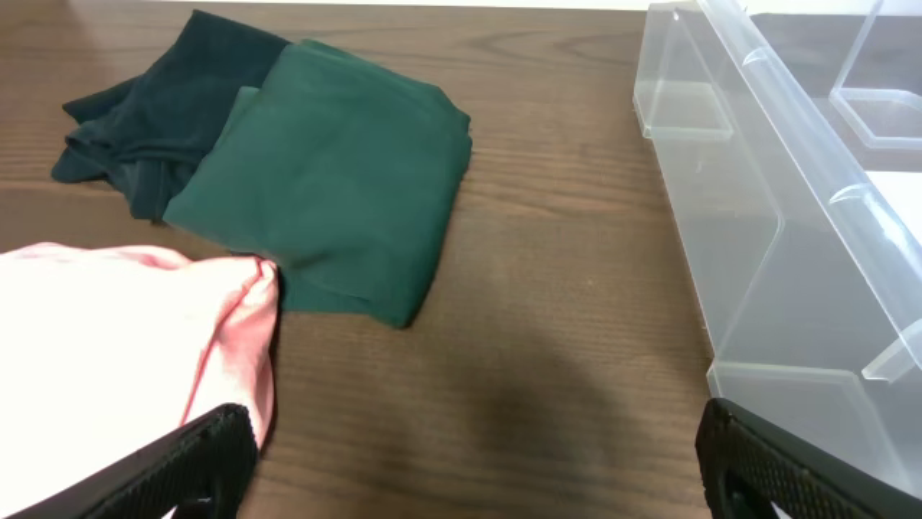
Query: Which side is the pink garment at (x=136, y=326) on compared to the dark green cloth at (x=321, y=189) in the image, right or left?
Result: left
Query: Compared to the pink garment at (x=136, y=326), which way vertically is the dark green cloth at (x=321, y=189) in the image, down or up?
Result: up
Query: From what you can see, is the dark green cloth at (x=321, y=189) too wide to fit between fingers opened to 7 cm?
Result: yes
